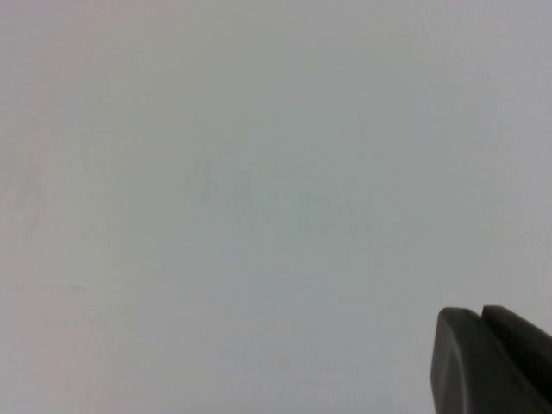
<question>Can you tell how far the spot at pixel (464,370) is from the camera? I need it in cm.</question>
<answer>About 8.9 cm.</answer>
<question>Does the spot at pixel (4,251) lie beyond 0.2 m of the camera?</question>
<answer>Yes.</answer>
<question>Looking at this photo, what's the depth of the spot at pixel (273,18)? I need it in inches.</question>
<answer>About 15.7 in.</answer>
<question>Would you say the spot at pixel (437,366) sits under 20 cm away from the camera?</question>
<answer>Yes.</answer>
